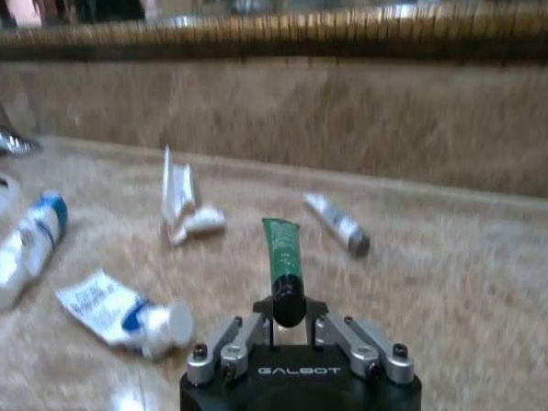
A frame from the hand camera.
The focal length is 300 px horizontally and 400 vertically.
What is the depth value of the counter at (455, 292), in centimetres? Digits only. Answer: 28.6
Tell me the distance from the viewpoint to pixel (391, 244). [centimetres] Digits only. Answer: 34.7
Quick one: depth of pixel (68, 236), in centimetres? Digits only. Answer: 40.2
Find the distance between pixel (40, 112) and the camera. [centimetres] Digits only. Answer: 68.2
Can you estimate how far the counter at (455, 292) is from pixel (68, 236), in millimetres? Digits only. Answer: 470
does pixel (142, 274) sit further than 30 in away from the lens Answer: nope
